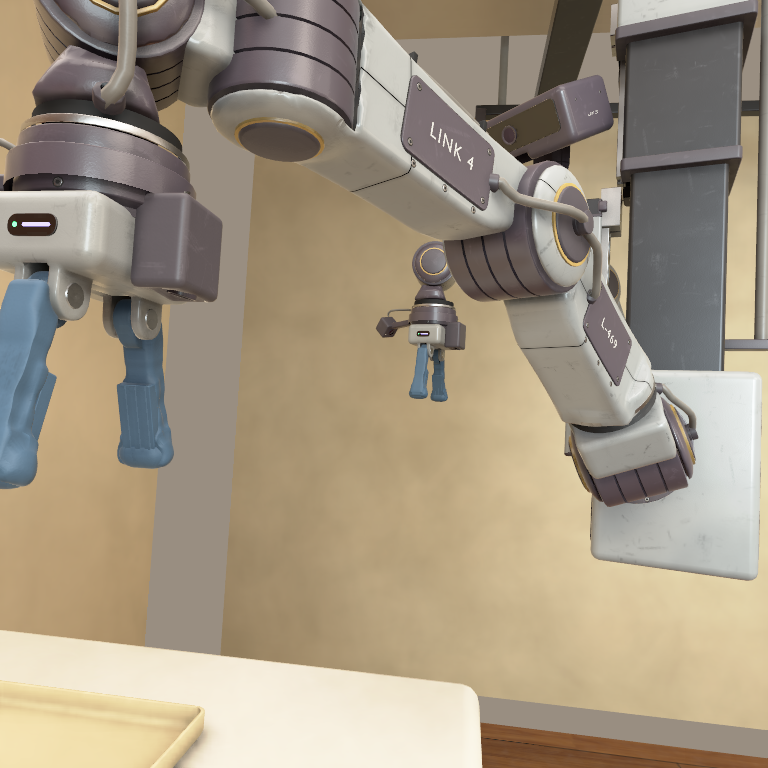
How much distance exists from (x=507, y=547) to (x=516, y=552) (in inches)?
1.79

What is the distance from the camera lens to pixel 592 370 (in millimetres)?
452

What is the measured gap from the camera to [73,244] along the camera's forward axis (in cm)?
20.1

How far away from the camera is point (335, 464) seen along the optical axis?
2.85 metres

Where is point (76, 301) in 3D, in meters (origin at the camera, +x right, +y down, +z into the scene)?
(-0.111, -0.030, 0.214)

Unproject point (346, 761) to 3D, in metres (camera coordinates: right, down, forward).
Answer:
(-0.033, 0.328, 0.517)

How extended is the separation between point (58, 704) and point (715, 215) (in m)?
0.88

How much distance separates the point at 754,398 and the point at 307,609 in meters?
2.58

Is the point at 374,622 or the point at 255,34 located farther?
the point at 374,622

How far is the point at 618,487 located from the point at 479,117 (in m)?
2.08

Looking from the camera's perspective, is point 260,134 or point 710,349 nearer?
point 260,134

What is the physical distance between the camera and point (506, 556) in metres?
2.72

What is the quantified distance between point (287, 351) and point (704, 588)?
7.133ft

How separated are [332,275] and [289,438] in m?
0.82

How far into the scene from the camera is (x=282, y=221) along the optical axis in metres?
2.97

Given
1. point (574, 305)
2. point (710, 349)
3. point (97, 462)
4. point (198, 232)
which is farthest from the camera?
point (97, 462)

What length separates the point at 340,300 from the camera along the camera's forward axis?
9.517 ft

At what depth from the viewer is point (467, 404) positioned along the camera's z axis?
2.79m

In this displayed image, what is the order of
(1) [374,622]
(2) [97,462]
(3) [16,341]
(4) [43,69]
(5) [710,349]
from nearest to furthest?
(3) [16,341] < (5) [710,349] < (4) [43,69] < (2) [97,462] < (1) [374,622]

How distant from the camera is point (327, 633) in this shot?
2810mm

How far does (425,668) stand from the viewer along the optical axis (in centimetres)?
273.9

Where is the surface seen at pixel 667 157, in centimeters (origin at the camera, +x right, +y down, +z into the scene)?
(34.1, -27.3, 71.6)

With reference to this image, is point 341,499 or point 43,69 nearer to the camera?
point 43,69
